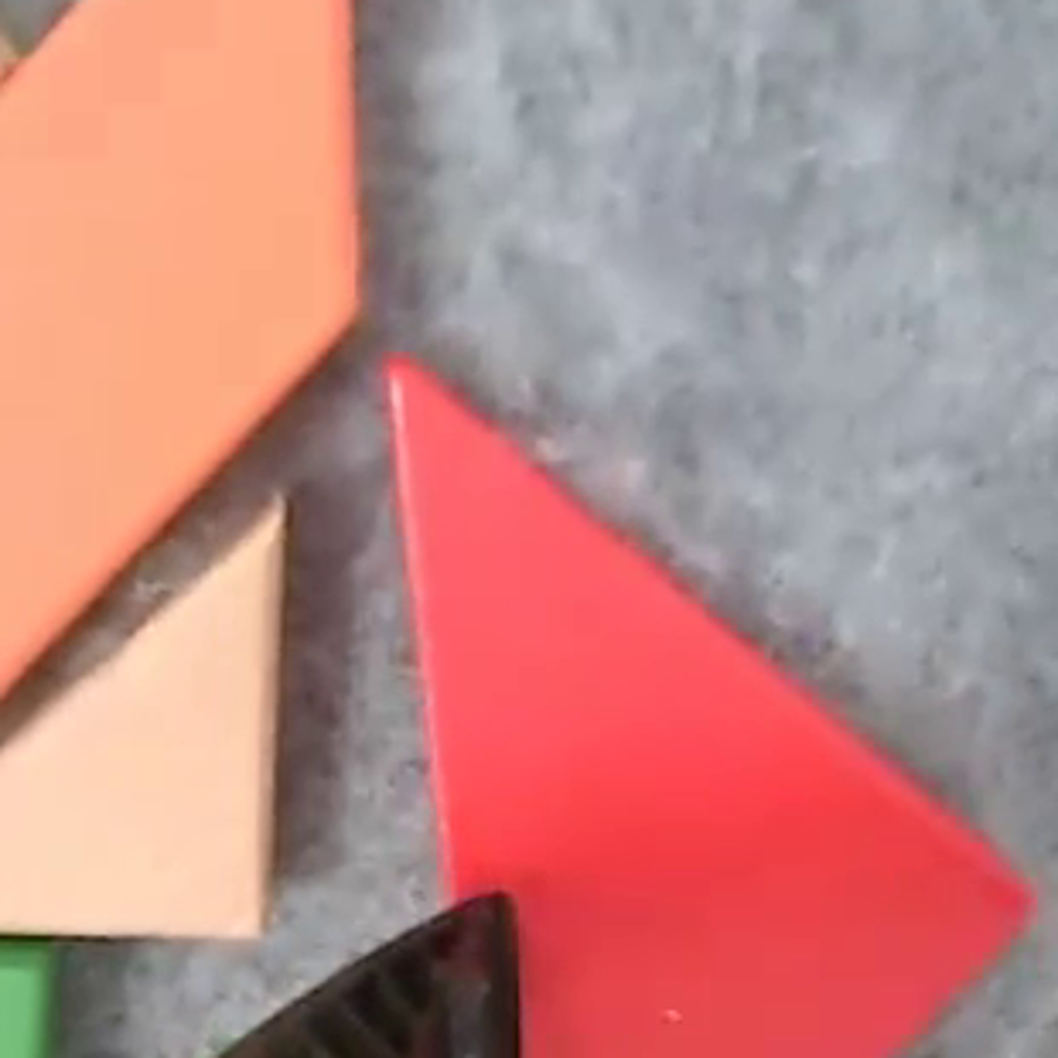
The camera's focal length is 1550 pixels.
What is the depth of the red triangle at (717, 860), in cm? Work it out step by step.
Physical span: about 4.3 cm
Edges: (448, 890), (974, 832)
Apparent span = sqrt((974 - 448)^2 + (890 - 832)^2) = 529 px
Distance = focal length * physical span / apparent span = 1550 * 4.3 / 529 = 12.6 cm
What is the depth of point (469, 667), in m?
0.12
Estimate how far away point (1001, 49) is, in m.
0.12
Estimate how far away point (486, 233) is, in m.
0.12
